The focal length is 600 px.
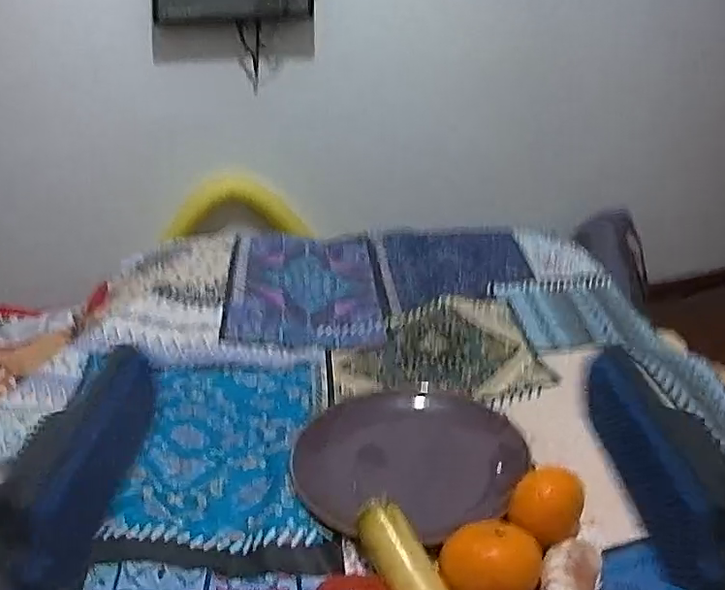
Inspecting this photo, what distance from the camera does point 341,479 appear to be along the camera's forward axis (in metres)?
0.47

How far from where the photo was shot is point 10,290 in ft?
4.91

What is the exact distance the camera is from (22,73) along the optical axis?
1.27 meters

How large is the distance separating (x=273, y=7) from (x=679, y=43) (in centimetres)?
128.2

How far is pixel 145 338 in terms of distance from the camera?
647 millimetres

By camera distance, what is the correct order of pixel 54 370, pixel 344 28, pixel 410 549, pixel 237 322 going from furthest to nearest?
pixel 344 28 > pixel 237 322 > pixel 54 370 > pixel 410 549

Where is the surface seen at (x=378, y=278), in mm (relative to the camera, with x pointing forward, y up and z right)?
(821, 23, 22)

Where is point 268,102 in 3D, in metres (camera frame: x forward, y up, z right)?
(1.440, 0.481, -0.239)

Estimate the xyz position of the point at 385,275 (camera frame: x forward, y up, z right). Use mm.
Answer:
(826, 27, 31)

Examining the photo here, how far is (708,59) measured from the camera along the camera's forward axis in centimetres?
163.2

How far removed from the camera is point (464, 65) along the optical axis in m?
1.50

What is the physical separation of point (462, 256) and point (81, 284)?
116.0cm

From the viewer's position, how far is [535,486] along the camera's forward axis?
394mm

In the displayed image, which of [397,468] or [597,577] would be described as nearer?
[597,577]

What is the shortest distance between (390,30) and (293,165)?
1.421 feet

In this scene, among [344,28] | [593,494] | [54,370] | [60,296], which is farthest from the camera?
[60,296]

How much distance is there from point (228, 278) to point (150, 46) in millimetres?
891

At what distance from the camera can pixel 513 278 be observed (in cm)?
78.5

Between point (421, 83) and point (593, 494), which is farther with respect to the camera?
point (421, 83)

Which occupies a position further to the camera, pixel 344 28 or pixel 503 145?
pixel 503 145

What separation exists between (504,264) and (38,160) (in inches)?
48.19

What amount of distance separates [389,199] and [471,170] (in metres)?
0.25

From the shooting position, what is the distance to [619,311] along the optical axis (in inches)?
28.73
